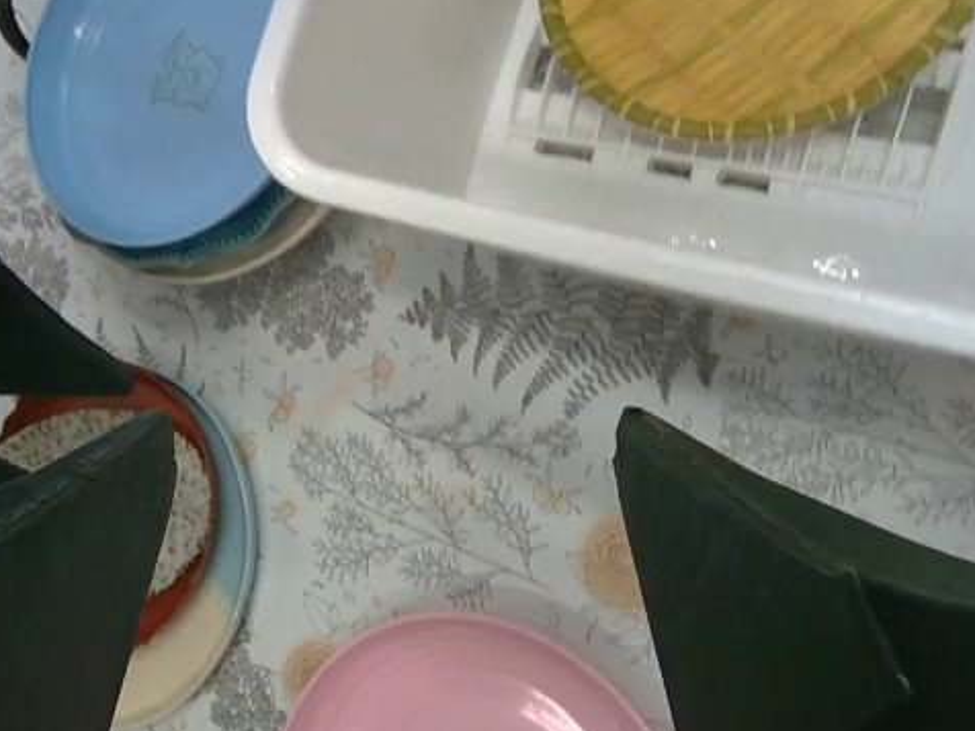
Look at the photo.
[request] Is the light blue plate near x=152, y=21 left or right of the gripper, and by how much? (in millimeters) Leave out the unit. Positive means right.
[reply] -137
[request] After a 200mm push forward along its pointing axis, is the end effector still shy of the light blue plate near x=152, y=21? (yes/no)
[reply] yes
